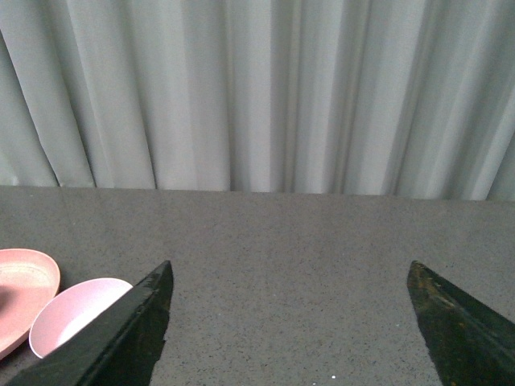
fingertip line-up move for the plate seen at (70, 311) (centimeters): 26 left, 27 down
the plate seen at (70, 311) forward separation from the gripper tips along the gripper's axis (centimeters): 21
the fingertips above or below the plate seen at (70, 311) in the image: above
